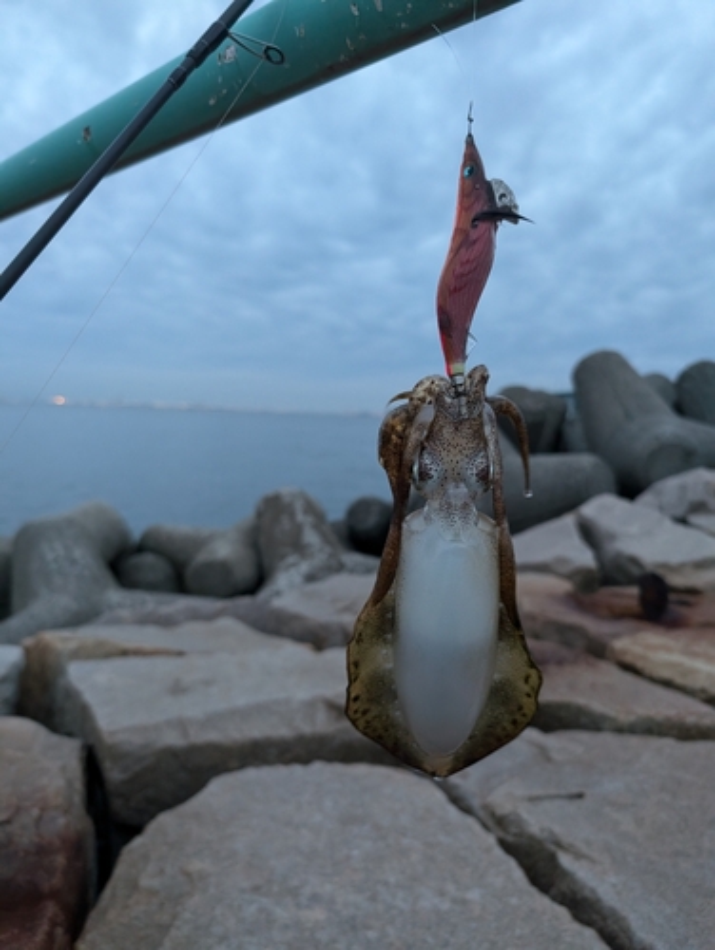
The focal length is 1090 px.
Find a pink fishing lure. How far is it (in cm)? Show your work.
Location: (470, 253)
Edges: (449, 375), (470, 118)
Size in the image = √((470 − 449)² + (375 − 118)²) = 258 px
Real size ≈ 10.7 cm
Depth = focal length × real size / size in the image = 1090 × 10.7 / 258 = 45.2 cm
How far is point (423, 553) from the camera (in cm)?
48.8
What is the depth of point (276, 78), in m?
0.636
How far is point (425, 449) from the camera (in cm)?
47.7
